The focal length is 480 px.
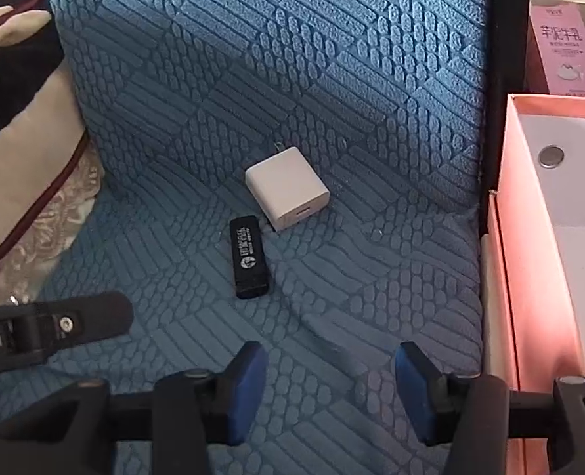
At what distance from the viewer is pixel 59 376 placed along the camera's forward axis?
1.042 ft

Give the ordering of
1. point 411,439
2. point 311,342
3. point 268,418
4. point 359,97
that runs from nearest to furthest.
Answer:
point 411,439 → point 268,418 → point 311,342 → point 359,97

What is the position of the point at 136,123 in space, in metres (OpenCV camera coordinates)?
(-0.139, -0.101, 0.408)

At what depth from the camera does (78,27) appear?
14.13 inches

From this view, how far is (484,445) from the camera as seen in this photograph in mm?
65

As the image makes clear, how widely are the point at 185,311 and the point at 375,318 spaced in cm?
13.7

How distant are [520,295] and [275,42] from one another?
246mm

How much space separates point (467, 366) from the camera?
0.912 feet

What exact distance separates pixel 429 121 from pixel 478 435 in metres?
0.307

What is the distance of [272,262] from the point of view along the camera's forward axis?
0.360 meters

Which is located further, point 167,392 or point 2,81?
point 2,81

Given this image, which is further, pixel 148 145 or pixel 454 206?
pixel 148 145

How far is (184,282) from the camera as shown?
1.209 feet

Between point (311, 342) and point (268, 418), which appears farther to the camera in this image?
point (311, 342)

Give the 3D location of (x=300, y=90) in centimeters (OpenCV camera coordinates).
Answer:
(0.5, -11.5, 36.8)

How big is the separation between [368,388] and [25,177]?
31.6 cm

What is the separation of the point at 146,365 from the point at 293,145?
21.5 centimetres

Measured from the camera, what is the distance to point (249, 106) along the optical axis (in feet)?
1.290

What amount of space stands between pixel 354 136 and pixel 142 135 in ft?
0.618

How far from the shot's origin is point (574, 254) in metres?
0.323

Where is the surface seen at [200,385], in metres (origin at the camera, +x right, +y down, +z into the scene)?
(-0.019, 0.030, 0.093)

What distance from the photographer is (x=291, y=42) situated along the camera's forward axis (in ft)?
1.117

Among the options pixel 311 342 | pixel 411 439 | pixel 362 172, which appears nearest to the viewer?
pixel 411 439
